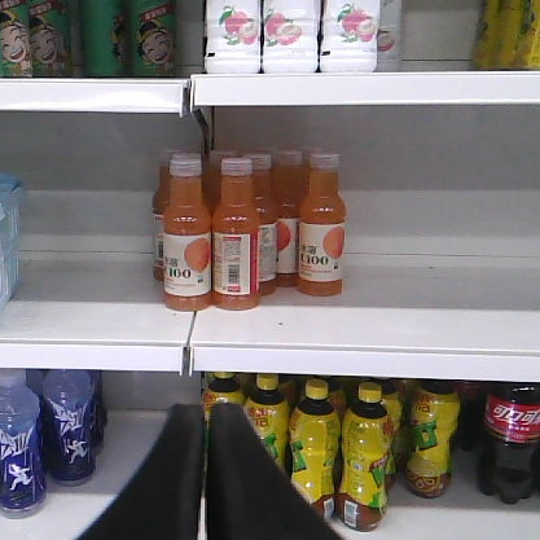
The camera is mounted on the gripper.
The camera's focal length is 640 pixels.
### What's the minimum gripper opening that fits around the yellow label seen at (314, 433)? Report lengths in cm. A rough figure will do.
6 cm

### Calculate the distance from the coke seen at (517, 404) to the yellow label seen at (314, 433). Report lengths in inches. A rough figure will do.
11 in

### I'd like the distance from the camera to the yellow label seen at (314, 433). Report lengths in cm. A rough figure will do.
85 cm

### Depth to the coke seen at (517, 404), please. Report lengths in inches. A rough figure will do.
35 in

